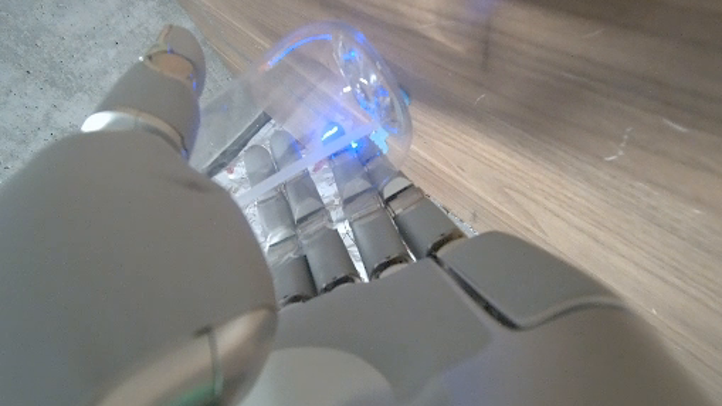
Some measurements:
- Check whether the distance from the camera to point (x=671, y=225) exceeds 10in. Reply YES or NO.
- NO
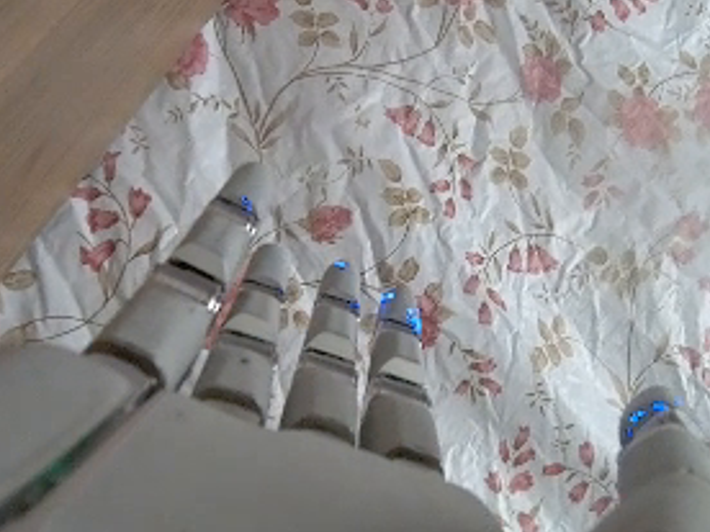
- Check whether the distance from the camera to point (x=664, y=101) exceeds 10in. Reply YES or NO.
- YES
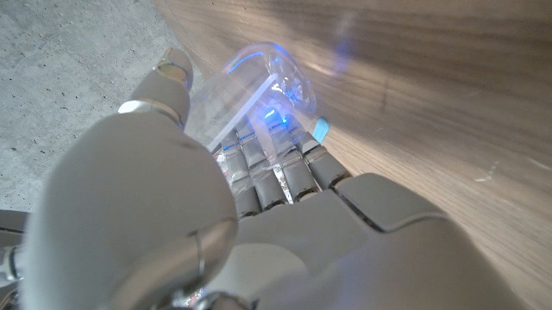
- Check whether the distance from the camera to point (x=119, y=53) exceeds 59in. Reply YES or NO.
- NO
